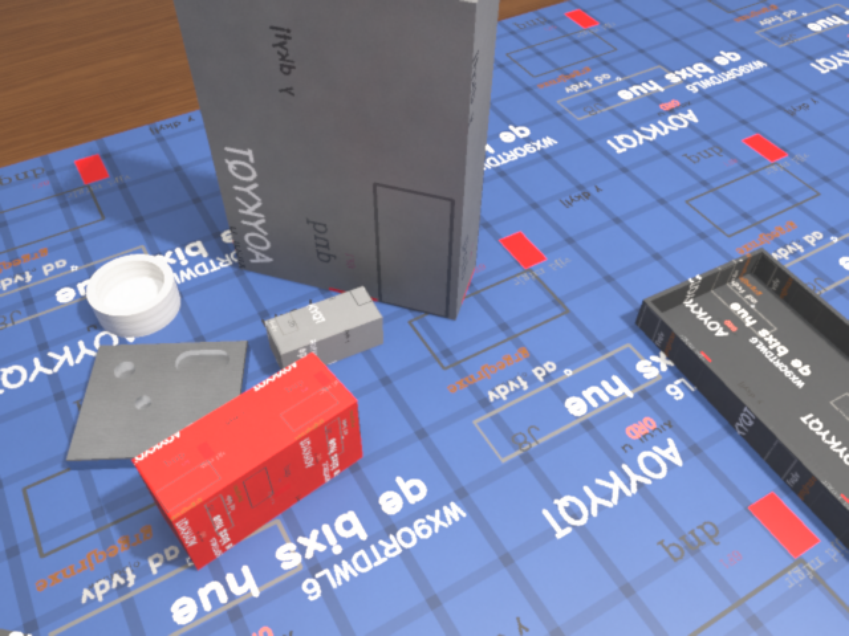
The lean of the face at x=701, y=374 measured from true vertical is 0 deg.
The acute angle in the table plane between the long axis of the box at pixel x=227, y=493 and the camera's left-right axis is 40 deg.
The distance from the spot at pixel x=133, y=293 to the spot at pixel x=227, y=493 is 6 inches.
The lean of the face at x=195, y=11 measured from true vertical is 0 deg.
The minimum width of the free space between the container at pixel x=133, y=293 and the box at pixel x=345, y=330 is 2 inches.
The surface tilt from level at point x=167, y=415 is 0 deg.
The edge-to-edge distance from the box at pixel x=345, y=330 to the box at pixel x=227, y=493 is 1 inch.
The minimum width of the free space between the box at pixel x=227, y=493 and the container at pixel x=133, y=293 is 4 inches.
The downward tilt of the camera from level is 49 deg.
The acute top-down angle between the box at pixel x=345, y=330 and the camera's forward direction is 62 deg.
